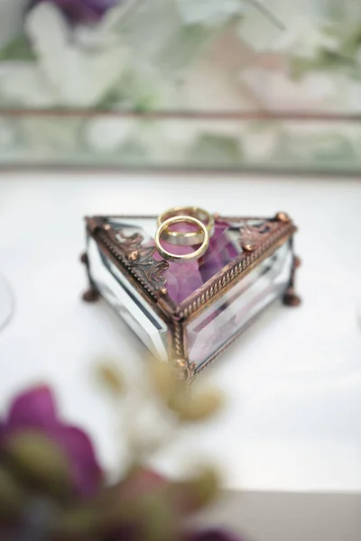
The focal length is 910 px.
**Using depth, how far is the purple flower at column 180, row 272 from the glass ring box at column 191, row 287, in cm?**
Best guess: 0.8 centimeters.

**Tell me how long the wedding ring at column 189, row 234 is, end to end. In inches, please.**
Approximately 0.8 inches.

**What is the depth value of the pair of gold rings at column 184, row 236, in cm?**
Approximately 33.7 centimeters.

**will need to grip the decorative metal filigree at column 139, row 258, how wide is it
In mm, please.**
It measures about 12 millimeters.

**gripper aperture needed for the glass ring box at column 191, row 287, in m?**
0.075 meters wide.

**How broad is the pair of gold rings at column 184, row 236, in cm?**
Probably around 2.4 centimeters.

